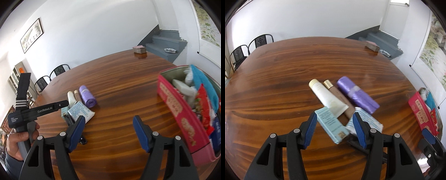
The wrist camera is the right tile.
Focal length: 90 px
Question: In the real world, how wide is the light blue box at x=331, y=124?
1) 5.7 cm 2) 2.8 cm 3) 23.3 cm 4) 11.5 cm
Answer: 2

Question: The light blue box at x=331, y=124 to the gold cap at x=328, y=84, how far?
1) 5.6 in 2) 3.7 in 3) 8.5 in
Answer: 2

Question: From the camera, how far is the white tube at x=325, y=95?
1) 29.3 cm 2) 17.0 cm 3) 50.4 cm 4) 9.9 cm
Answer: 2

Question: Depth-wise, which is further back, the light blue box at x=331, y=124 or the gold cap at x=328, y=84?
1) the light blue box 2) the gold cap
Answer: 2

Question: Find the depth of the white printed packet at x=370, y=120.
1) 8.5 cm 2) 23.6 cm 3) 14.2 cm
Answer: 3

